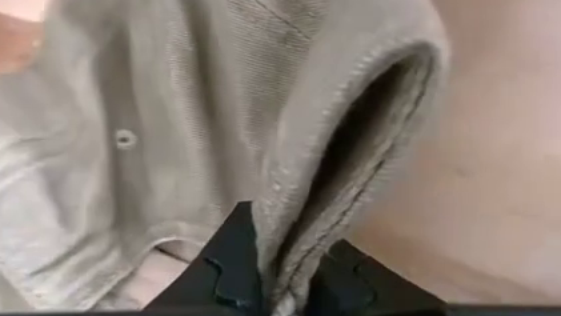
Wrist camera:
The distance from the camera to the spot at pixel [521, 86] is 120 millimetres.
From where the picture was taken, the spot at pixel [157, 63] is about 151 millimetres away.
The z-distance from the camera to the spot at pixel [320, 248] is 79 millimetres.
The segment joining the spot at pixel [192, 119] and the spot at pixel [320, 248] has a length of 83 millimetres.
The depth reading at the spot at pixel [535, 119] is 120 millimetres.
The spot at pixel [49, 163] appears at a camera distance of 159 millimetres.
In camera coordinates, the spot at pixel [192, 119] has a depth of 147 millimetres.
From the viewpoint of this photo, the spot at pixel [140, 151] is 162 millimetres away.
